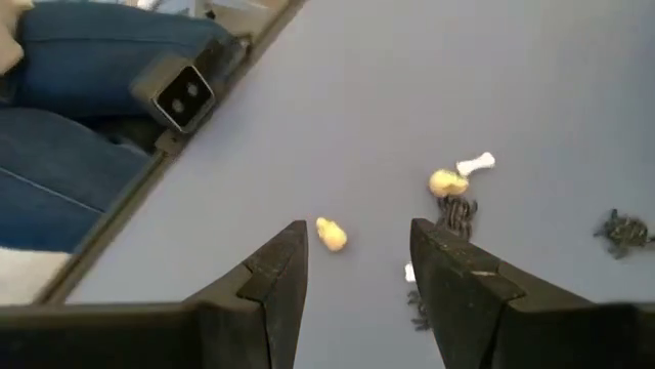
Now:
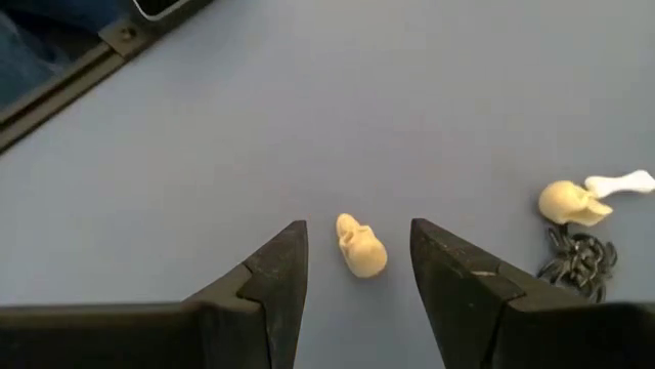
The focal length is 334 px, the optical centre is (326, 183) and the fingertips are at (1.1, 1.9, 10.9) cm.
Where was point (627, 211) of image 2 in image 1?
[485, 180]
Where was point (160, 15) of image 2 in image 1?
[189, 129]
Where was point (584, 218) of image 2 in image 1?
[456, 190]
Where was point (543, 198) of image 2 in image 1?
[432, 183]
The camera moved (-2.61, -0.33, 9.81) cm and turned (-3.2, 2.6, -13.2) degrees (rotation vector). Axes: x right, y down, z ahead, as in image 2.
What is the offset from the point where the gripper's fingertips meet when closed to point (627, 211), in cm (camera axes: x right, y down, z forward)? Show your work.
Match in image 1: (485, 180)
Lens distortion: small
With the camera's turn undone = (485, 180) rotated by (3.2, -2.6, 13.2) degrees = (465, 196)
Parallax in x = 465 − 627 = -162 px
Pixels from centre = 465 − 326 = 139 px
Depth = (focal length × move right − pixels from centre × move ahead) ÷ parallax = (334 × (-2.61) − 139 × 9.81) ÷ (-162) = (-871.74 − 1363.59) ÷ (-162) = -2235.33 ÷ (-162) = 13.8 cm
Right of the camera ≈ 12.6 cm
Down from the camera ≈ 1.2 cm
Offset = (right, down, depth) − fingertips = (12.6, 1.2, 13.8) − (1.1, 1.9, 10.9) = (11.5, -0.7, 2.9) cm
Would the fingertips close on that exact spot? no
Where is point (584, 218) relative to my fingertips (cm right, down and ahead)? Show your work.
Match in image 1: (456, 190)
Lens distortion: small
With the camera's turn undone = (456, 190) rotated by (3.2, -2.6, 13.2) degrees = (436, 199)
Parallax in x = 436 − 584 = -148 px
Pixels from centre = 436 − 326 = 110 px
Depth = (focal length × move right − pixels from centre × move ahead) ÷ parallax = (334 × (-2.61) − 110 × 9.81) ÷ (-148) = (-871.74 − 1079.1) ÷ (-148) = -1950.84 ÷ (-148) = 13.2 cm
Right of the camera = (x − centre x) × depth ÷ focal length = (584 − 326) × 13.2 ÷ 334 = 10.2 cm
Down from the camera = (y − centre y) × depth ÷ focal length = (218 − 183) × 13.2 ÷ 334 = 1.4 cm
Offset = (right, down, depth) − fingertips = (10.2, 1.4, 13.2) − (1.1, 1.9, 10.9) = (9.1, -0.5, 2.3) cm
Would the fingertips close on that exact spot? no
